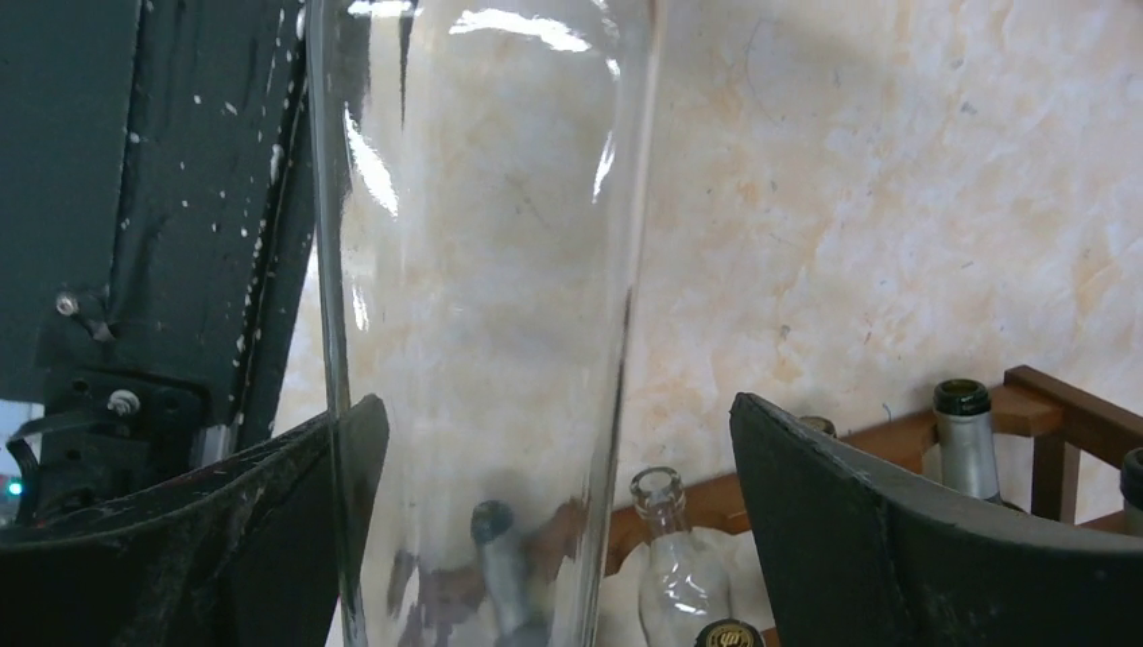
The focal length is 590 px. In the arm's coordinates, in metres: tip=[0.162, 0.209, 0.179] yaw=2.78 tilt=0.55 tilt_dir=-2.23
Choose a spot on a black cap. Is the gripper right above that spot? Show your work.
Black cap: at (963, 398)
Spot straight below the gripper: (504, 260)
Error right in the image ≈ 0.257 m
Error up in the image ≈ -0.079 m
Image right, in the arm's axes = (cos(yaw), sin(yaw)) = (cos(2.78), sin(2.78)) = (-0.935, 0.354)
Image up, in the arm's axes = (-sin(yaw), cos(yaw)) = (-0.354, -0.935)
Move = error right * image right + error up * image up = 0.257 * (-0.935, 0.354) + (-0.079) * (-0.354, -0.935) = (-0.212, 0.165) m
Target = tip + move = (0.162, 0.209) + (-0.212, 0.165) = (-0.050, 0.374) m
Distance to move = sqrt((-0.212)^2 + 0.165^2) = 0.269 m
Lined up (within 0.02 m)? 0.269 >= 0.02, so no
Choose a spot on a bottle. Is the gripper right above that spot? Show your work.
Bottle: at (684, 587)
Spot straight below the gripper: (504, 260)
Error right in the image ≈ 0.099 m
Error up in the image ≈ -0.197 m
Image right, in the arm's axes = (cos(yaw), sin(yaw)) = (cos(2.78), sin(2.78)) = (-0.935, 0.354)
Image up, in the arm's axes = (-sin(yaw), cos(yaw)) = (-0.354, -0.935)
Move = error right * image right + error up * image up = 0.099 * (-0.935, 0.354) + (-0.197) * (-0.354, -0.935) = (-0.023, 0.219) m
Target = tip + move = (0.162, 0.209) + (-0.023, 0.219) = (0.139, 0.428) m
Distance to move = sqrt((-0.023)^2 + 0.219^2) = 0.220 m
Lined up (within 0.02 m)? 0.220 >= 0.02, so no
